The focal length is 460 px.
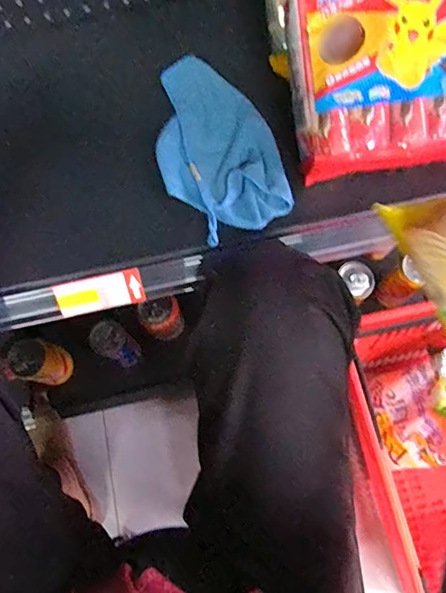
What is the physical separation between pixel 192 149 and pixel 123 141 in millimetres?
237

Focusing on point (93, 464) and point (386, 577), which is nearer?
point (386, 577)

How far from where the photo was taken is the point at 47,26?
1.882ft

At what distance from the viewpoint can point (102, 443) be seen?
0.833 m

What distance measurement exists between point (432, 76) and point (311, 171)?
5.49 inches

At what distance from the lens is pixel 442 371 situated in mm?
656

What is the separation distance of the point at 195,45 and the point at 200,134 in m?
0.202

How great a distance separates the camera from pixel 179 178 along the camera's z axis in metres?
0.499

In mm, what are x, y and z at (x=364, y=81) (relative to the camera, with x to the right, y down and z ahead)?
(134, -204, 440)

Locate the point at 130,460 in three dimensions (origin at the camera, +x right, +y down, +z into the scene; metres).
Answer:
(-0.168, 0.297, 0.823)

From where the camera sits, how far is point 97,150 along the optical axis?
0.704 metres

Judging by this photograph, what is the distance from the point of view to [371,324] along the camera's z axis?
635 mm

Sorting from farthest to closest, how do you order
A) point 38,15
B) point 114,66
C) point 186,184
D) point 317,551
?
point 114,66, point 38,15, point 186,184, point 317,551

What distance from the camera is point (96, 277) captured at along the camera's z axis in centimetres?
48.5

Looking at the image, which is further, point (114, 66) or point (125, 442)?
point (125, 442)

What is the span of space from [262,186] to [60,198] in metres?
0.381

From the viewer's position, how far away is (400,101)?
45.1 cm

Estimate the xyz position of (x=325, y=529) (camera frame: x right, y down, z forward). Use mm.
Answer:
(97, 223, 441)

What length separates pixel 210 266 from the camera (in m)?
0.503

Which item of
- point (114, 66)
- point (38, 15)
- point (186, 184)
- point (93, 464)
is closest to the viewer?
point (186, 184)

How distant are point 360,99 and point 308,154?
6.8 centimetres

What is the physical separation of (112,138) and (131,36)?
14.5cm

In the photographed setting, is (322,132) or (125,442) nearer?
(322,132)
